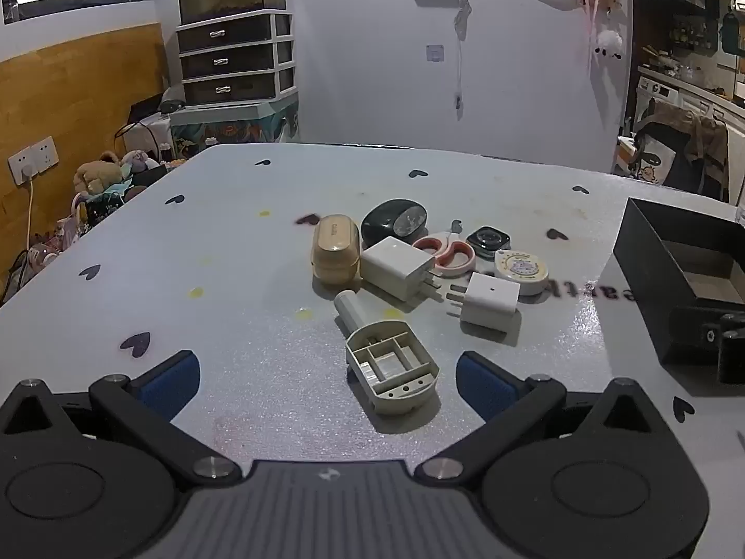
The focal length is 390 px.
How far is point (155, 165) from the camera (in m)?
1.040
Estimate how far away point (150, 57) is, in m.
1.173
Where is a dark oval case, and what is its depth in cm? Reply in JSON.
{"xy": [394, 220], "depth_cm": 36.6}
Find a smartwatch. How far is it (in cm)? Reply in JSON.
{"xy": [488, 241], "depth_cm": 36.1}
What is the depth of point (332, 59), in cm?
114.1
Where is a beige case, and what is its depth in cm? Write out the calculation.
Location: (335, 249)
Edge pixels: (311, 251), (359, 251)
Apparent size = 359 - 311 = 48 px
Actual size ~ 4.1 cm
Depth = focal length * actual size / apparent size = 390 * 4.1 / 48 = 33.3 cm
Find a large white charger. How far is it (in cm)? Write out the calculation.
Location: (398, 267)
Edge pixels: (364, 250), (423, 281)
Apparent size = sqrt((423 - 364)**2 + (281 - 250)**2) = 67 px
Actual size ~ 5.6 cm
Depth = focal length * actual size / apparent size = 390 * 5.6 / 67 = 32.6 cm
